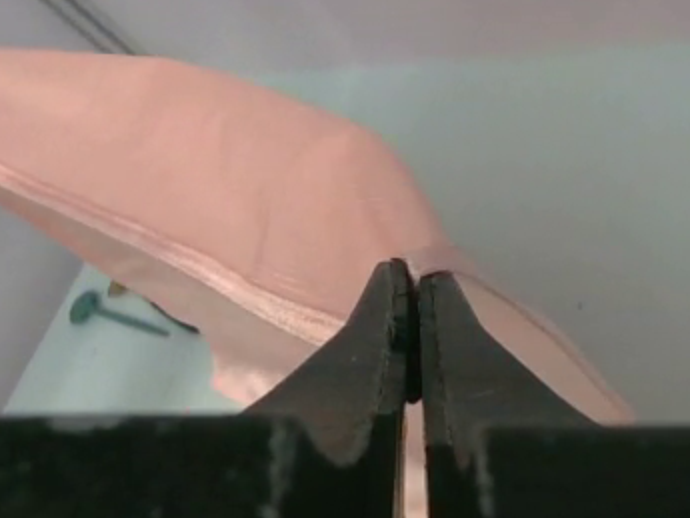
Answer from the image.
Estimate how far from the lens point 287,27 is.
approx. 81 centimeters
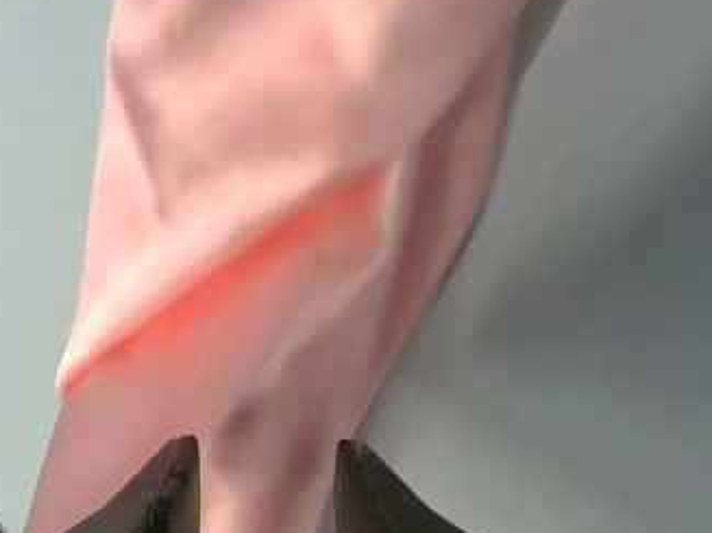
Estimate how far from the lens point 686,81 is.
approx. 13 centimeters
